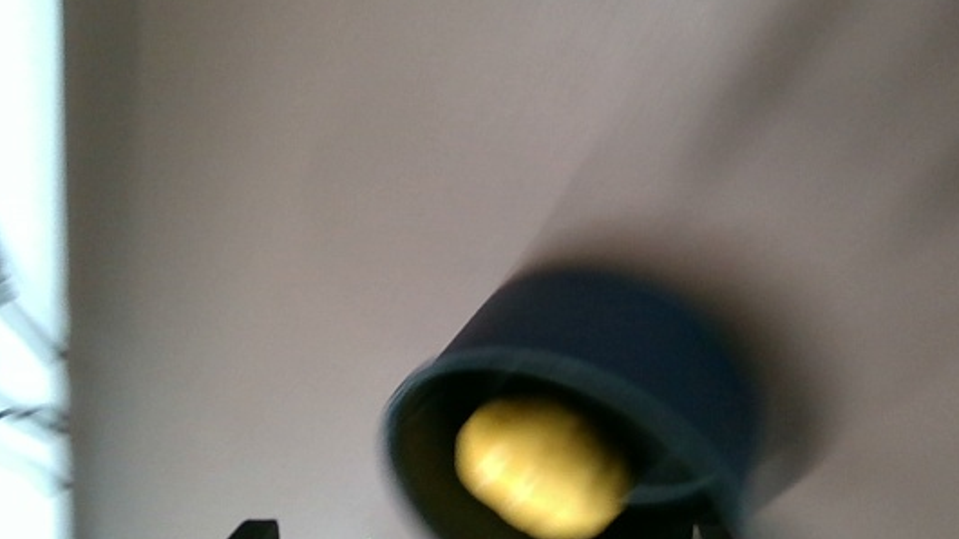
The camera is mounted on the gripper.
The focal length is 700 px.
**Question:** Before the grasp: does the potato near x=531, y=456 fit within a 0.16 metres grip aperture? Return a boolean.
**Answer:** true

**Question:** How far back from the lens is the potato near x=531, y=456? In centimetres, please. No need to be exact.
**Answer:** Roughly 34 centimetres from the viewpoint.

